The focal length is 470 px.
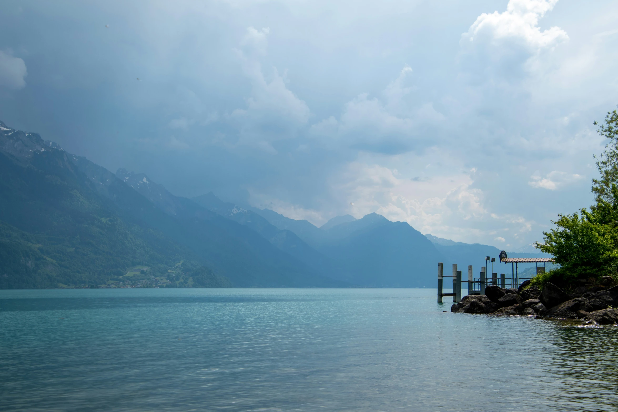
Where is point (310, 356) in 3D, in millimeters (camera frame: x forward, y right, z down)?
(26531, 81, 8454)

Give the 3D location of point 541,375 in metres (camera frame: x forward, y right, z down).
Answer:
(20.52, 10.11, 7.36)

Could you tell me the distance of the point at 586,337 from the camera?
105 ft

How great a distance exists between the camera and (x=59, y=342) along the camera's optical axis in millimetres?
33625

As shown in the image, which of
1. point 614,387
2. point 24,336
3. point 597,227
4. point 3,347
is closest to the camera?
point 614,387

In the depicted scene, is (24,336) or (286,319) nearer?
(24,336)

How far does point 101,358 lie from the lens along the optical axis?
1040 inches

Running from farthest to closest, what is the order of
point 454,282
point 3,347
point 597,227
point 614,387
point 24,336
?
point 454,282 > point 597,227 > point 24,336 > point 3,347 > point 614,387

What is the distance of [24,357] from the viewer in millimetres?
27047

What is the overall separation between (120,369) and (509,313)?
1700 inches

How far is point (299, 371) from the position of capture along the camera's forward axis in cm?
2178

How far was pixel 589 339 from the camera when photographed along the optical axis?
31.2 meters

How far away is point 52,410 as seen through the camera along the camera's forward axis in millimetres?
15531

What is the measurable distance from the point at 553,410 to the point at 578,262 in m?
38.3

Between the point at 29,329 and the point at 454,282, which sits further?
the point at 454,282

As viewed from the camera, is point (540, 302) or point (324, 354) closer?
point (324, 354)

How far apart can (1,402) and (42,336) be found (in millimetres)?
23861

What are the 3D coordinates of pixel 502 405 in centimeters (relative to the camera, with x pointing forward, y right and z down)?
(1554, 638, 658)

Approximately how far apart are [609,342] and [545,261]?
66.8 feet

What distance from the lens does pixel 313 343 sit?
3212cm

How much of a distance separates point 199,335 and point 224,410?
934 inches

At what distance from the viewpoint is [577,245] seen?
47.9m

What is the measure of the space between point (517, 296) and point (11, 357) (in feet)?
161
